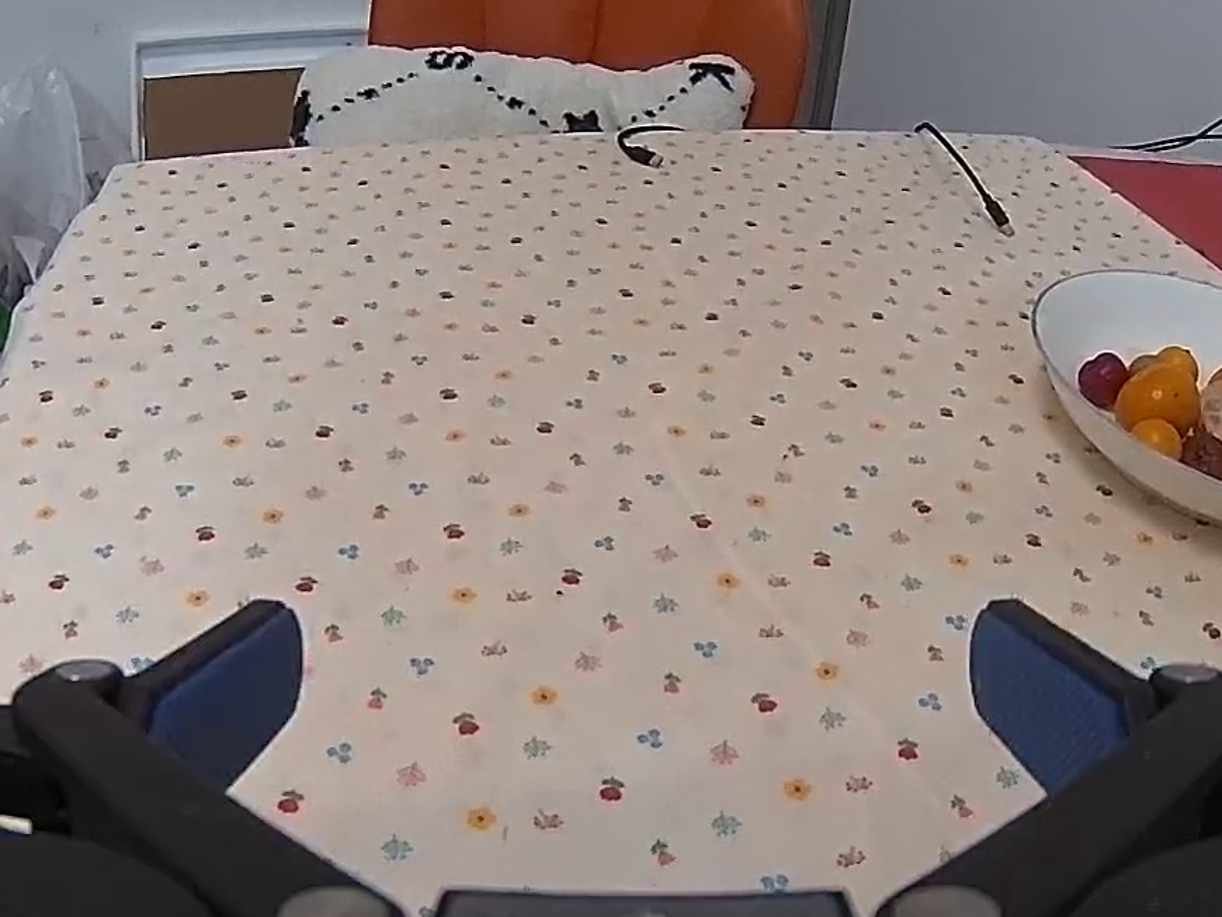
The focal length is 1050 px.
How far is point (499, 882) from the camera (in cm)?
24.3
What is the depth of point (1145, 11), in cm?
124.6
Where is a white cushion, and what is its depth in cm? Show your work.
Position in the image: (520, 96)
Edges: (296, 100), (751, 79)
Apparent size = sqrt((751 - 296)**2 + (100 - 79)**2) = 455 px
Actual size ~ 46.9 cm
Distance = focal length * actual size / apparent size = 1050 * 46.9 / 455 = 108.2 cm
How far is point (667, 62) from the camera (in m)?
1.12
